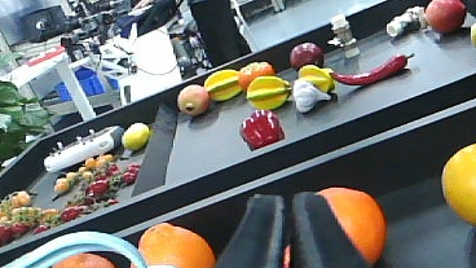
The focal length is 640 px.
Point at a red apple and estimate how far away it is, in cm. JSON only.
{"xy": [307, 53], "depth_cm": 142.7}
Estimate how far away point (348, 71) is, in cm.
135.3
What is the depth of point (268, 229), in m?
0.100
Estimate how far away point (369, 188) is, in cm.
80.1
